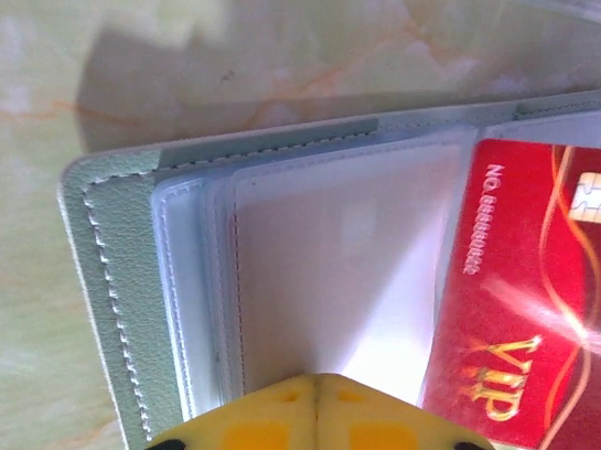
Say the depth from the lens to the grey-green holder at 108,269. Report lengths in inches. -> Roughly 2.7 in.
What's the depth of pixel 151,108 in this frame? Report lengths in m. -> Roughly 0.067 m.
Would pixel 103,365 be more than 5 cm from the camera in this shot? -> Yes.
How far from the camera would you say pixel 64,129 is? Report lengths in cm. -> Roughly 6.2 cm.
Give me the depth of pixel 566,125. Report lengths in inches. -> Roughly 4.6 in.
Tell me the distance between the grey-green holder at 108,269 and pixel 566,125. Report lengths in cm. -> Roughly 12.0 cm.
